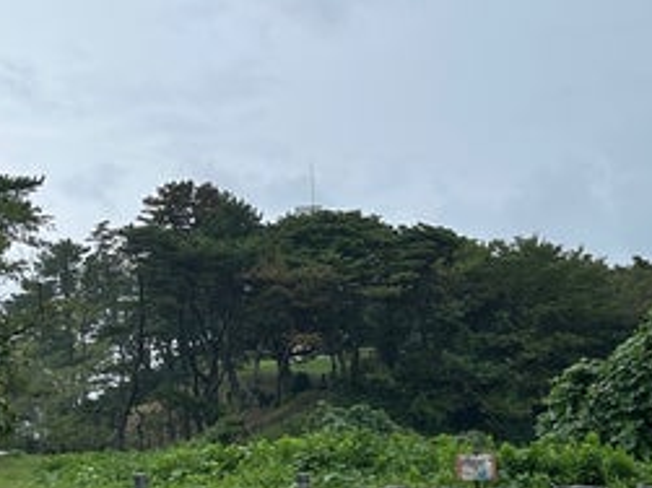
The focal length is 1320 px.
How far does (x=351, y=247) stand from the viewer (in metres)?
49.3

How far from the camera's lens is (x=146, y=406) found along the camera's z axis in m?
50.9

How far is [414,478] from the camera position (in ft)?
64.0

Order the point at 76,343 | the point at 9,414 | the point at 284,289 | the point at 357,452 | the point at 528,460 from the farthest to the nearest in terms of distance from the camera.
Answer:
the point at 76,343 → the point at 284,289 → the point at 357,452 → the point at 528,460 → the point at 9,414

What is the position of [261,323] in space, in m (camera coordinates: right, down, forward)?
(-2.42, 2.94, 48.87)

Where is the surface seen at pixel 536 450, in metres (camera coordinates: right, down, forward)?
(2.89, 2.87, 18.71)

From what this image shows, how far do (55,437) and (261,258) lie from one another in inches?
416

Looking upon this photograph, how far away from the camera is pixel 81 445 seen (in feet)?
166

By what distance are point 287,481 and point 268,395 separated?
32.2 m

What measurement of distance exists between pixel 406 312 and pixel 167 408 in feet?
31.6

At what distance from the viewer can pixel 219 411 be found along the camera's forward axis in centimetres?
5017

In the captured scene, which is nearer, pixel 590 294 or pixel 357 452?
pixel 357 452

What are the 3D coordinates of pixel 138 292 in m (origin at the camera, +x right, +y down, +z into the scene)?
(-7.27, 1.87, 50.90)

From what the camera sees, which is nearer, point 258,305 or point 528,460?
point 528,460

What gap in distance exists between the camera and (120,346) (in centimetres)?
5350

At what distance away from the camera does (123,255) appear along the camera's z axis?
1992 inches

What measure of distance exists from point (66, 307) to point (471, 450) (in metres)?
14.2

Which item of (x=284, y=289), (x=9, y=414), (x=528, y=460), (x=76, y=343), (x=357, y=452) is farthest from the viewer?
(x=76, y=343)

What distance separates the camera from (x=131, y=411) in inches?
2019

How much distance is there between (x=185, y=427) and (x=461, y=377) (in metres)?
11.7

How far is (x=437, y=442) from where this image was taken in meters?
24.7

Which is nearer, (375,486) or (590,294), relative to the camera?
(375,486)

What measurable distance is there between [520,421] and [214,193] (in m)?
15.2
